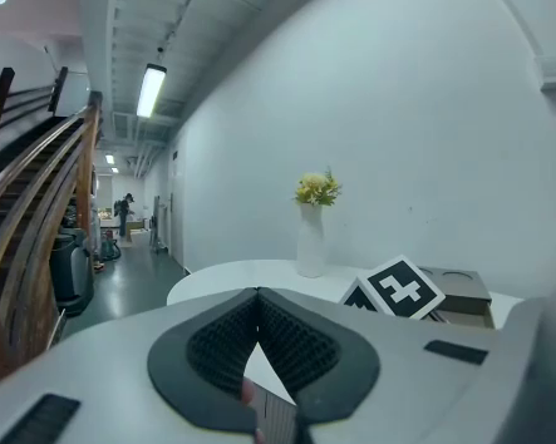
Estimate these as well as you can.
### What's the camera's distance to the point at (298,47)?
32.3 inches.

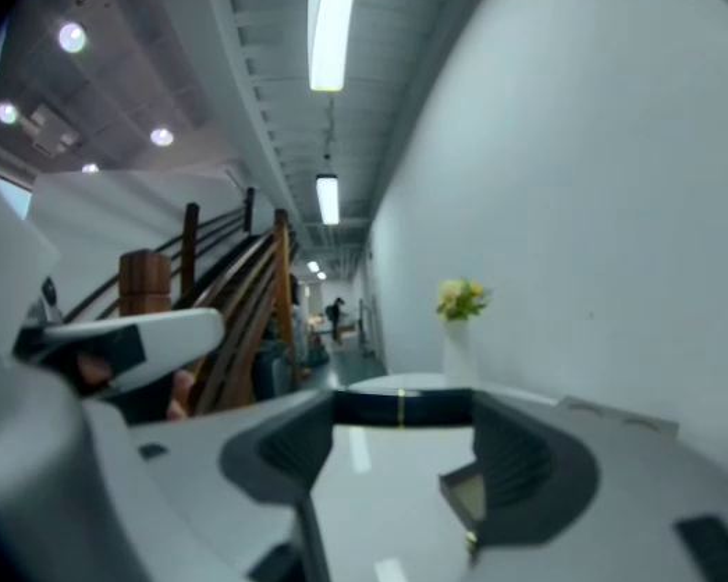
### What's the camera's distance to the point at (408,173)?
54.9 inches.

